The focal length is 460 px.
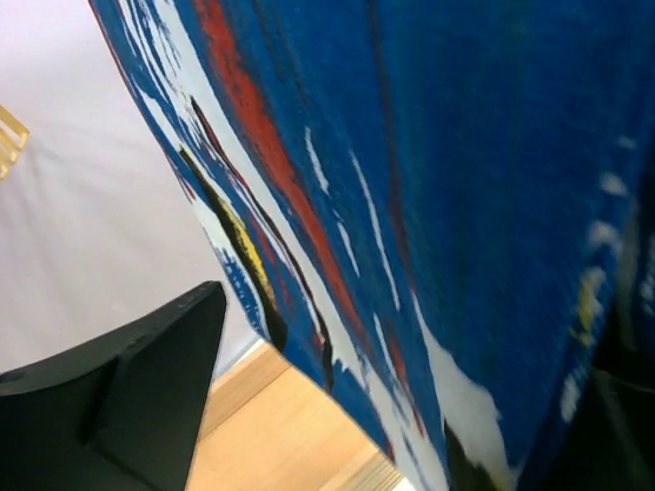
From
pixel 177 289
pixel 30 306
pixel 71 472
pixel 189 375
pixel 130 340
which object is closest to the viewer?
pixel 71 472

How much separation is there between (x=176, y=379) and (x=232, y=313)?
1.961ft

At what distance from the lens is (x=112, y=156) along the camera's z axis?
0.556 m

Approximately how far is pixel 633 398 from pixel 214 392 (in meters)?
0.564

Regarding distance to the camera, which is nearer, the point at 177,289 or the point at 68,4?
the point at 68,4

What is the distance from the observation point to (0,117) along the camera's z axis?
0.476 meters

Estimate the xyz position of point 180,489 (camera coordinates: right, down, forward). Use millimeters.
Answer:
(-36, 60, 114)

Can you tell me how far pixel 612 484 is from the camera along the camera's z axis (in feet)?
0.224

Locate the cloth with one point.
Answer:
(452, 161)

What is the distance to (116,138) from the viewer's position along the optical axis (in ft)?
1.824

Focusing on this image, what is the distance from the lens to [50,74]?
1.642 feet

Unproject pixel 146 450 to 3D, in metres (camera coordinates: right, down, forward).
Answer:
(-0.037, 0.042, 0.095)

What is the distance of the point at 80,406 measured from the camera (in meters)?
0.072

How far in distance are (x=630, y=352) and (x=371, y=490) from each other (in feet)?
1.314

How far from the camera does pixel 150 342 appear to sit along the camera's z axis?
0.316ft

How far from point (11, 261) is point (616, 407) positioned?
0.589m

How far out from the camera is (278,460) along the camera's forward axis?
500mm
